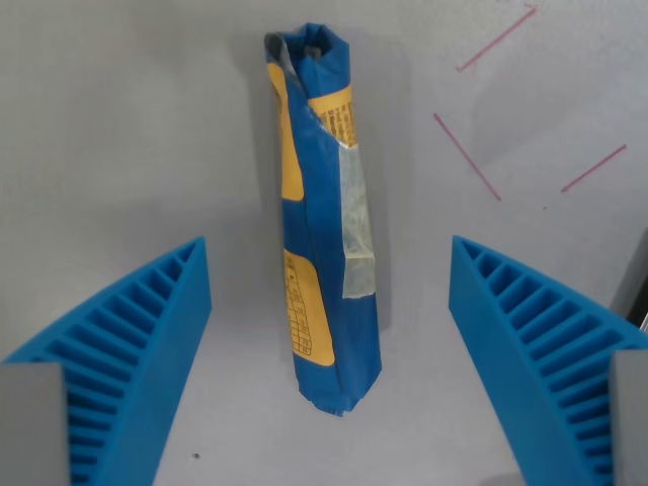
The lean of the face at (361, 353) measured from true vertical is 62°.
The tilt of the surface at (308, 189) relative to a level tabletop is 32°.
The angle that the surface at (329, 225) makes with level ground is 11°.
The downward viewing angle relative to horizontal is 67°.
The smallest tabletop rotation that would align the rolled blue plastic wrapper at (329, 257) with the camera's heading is 5°.
